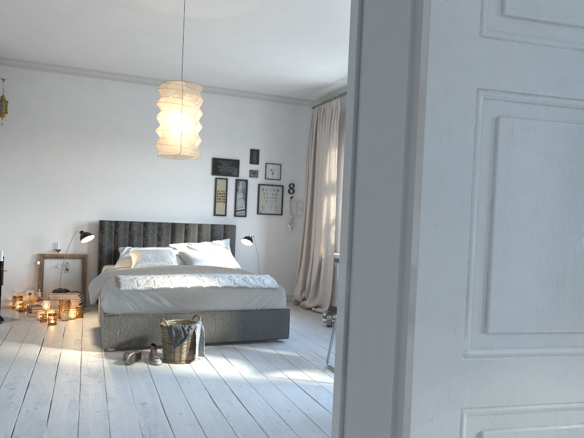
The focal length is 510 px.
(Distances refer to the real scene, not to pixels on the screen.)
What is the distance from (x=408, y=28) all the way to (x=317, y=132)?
18.0 feet

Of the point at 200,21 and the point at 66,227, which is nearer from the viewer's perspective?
the point at 200,21

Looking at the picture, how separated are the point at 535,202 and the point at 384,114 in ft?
1.34

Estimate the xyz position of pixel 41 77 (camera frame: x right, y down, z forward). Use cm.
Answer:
(-290, -175, 586)

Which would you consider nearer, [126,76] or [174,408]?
[174,408]

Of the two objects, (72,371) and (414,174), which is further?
(72,371)

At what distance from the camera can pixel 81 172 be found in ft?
19.9

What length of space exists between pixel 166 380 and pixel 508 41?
3.14 metres

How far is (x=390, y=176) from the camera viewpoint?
4.00 feet

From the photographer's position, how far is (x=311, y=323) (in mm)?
5698

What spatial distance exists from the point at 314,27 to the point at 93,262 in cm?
382

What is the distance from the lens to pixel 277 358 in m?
4.22

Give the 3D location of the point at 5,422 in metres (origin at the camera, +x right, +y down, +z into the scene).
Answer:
(-1.55, 1.05, 2.75)

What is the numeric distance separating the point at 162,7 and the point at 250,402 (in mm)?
3096

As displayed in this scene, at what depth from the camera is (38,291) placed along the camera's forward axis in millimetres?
5868

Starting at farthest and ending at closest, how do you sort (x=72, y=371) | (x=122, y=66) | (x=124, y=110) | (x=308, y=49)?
(x=124, y=110) > (x=122, y=66) > (x=308, y=49) > (x=72, y=371)

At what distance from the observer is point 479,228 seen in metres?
1.14

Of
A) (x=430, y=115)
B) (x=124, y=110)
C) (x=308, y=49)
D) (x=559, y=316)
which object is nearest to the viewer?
(x=430, y=115)

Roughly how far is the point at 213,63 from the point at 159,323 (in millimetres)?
2969

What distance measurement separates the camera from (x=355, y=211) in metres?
1.40

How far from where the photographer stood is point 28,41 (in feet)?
16.6

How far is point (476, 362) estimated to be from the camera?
3.75 ft

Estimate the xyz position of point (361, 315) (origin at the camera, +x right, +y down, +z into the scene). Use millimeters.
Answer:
(183, 229, 1323)
